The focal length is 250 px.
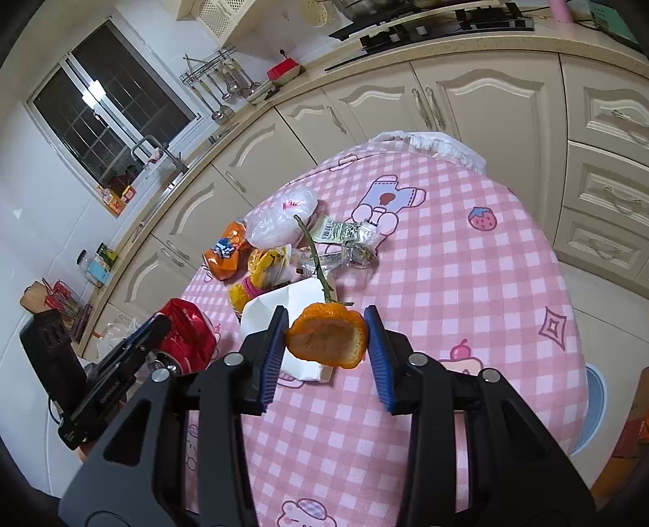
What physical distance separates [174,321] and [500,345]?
29.2 centimetres

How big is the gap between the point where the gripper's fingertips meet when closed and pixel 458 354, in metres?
0.10

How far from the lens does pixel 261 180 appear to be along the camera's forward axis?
3.972ft

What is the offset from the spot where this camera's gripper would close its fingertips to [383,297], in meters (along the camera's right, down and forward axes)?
(0.049, 0.005, 0.083)

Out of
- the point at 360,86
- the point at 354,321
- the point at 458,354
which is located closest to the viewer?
the point at 354,321

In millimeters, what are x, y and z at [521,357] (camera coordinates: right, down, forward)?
(130, 71, 118)

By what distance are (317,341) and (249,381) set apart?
53 millimetres

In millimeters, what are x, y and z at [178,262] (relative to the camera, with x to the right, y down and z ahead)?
(-714, 59, 1064)

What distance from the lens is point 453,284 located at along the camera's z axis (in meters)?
0.18

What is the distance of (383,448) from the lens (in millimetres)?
131

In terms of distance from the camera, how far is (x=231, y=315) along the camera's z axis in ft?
1.03

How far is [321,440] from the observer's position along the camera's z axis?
0.16m

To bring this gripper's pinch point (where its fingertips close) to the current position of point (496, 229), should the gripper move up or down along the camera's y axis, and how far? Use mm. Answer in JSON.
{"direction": "up", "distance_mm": 55}

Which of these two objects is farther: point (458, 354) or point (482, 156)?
point (482, 156)

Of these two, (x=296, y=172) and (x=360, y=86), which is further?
(x=296, y=172)

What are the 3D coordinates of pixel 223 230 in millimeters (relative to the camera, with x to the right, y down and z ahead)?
(-507, -99, 1161)

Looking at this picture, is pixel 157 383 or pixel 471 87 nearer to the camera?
pixel 157 383

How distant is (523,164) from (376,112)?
51.1 centimetres

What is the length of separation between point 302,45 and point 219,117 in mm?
752

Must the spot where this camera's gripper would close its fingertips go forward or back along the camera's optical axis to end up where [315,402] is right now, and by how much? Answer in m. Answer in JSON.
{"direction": "forward", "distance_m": 0.053}

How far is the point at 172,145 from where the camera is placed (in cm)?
134.4

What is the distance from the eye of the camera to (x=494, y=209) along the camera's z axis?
0.643 ft

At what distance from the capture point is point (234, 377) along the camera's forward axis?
0.07 meters

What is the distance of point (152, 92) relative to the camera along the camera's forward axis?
1.16 m

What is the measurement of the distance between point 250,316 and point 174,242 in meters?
1.04

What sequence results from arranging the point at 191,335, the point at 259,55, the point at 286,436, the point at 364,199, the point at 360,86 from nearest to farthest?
the point at 286,436 → the point at 191,335 → the point at 364,199 → the point at 360,86 → the point at 259,55

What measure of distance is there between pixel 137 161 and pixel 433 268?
186.3 centimetres
